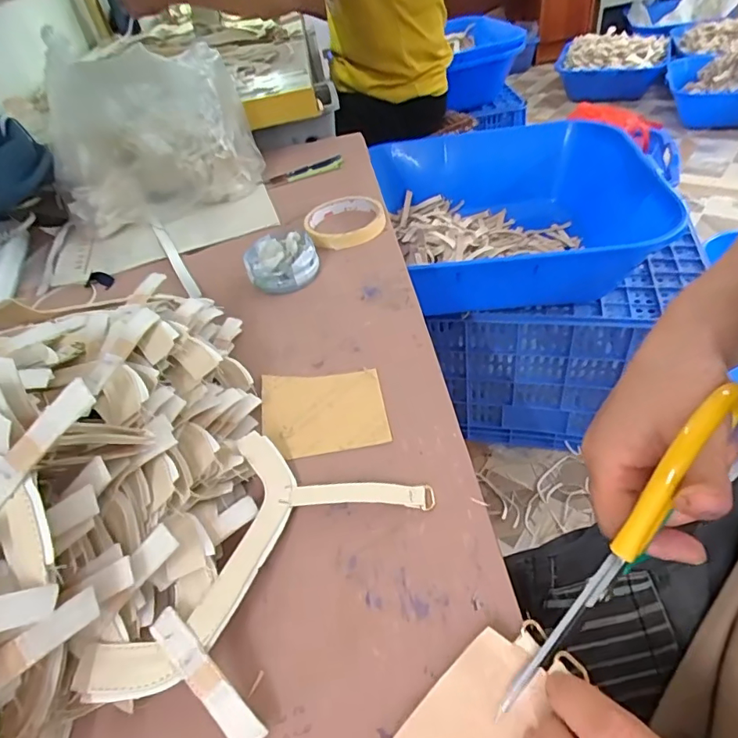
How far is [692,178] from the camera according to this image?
189.0cm

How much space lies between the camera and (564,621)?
226mm

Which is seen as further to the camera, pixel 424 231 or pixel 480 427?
pixel 480 427

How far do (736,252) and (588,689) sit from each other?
26.1 cm

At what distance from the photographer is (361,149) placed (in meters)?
0.82

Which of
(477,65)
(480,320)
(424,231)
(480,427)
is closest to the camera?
(480,320)

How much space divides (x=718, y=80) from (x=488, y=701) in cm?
270.9

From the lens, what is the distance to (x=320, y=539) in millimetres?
295

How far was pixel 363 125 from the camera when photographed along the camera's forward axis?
1079 millimetres

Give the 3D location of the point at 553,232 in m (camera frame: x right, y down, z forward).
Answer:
(0.397, -0.293, 1.066)

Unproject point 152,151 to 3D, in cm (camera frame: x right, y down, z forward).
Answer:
(-25.4, -25.6, 58.4)

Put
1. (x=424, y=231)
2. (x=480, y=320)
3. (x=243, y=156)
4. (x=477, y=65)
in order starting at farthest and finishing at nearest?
(x=477, y=65)
(x=424, y=231)
(x=480, y=320)
(x=243, y=156)

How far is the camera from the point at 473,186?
1.13m

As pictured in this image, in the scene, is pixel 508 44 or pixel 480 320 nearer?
pixel 480 320

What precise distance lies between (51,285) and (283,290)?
28.2cm

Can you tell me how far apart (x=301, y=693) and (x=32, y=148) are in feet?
2.19

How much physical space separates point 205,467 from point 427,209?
982 mm

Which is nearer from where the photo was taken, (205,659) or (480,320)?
(205,659)

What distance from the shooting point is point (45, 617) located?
192 mm

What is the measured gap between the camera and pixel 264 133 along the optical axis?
0.72 meters

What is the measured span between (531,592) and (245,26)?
3.596 ft

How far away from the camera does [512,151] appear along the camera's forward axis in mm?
1110

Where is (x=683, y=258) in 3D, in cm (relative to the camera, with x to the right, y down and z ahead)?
(61.5, -21.6, 97.0)
